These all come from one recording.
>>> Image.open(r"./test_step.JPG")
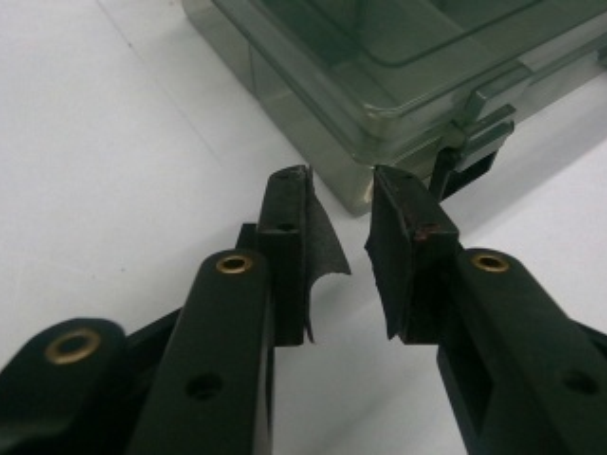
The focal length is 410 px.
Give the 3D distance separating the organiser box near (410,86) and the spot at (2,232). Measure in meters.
0.130 m

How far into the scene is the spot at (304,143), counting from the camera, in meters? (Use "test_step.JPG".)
0.141 m

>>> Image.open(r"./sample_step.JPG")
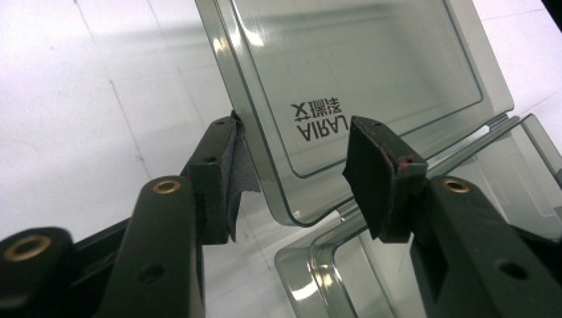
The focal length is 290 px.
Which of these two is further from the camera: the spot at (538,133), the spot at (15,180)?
the spot at (538,133)

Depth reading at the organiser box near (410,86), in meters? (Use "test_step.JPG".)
0.101 m

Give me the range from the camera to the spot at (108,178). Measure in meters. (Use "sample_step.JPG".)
0.113 m

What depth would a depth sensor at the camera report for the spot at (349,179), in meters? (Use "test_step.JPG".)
0.124 m

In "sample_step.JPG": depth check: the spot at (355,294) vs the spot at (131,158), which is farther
the spot at (355,294)

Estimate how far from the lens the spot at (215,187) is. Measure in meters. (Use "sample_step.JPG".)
0.079 m

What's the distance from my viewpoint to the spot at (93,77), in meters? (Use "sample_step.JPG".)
0.124 m

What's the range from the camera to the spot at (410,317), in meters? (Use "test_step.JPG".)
0.083 m

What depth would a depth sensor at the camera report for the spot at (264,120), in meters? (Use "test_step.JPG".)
0.158 m

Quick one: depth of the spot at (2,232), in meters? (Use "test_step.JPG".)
0.132 m

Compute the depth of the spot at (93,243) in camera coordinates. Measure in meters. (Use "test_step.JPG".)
0.131 m

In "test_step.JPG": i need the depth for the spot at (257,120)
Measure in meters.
0.157 m

